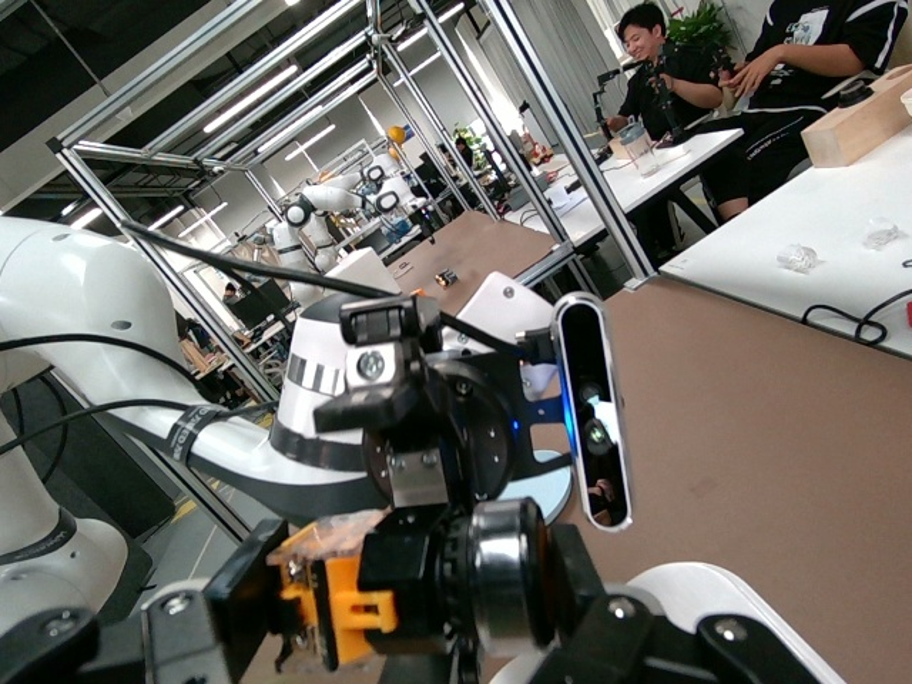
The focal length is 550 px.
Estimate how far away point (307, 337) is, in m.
0.33
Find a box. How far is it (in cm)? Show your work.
Location: (844, 136)
Endpoints: (856, 105), (881, 143)
Size in the image = √((881 − 856)² + (143 − 105)²) = 45 px
True size ≈ 10.0 cm
Depth = focal length × true size ÷ size in the image = 550 × 10.0 ÷ 45 = 122.2 cm
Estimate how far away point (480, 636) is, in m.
0.12
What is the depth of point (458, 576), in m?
0.13
